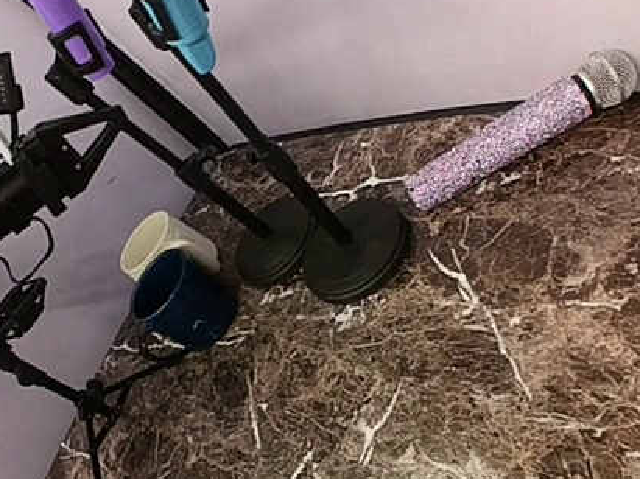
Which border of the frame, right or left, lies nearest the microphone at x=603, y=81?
Right.

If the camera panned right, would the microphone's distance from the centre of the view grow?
No.

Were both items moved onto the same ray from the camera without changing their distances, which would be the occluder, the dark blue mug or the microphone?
The microphone.

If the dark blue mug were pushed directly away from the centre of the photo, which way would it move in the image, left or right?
Left.

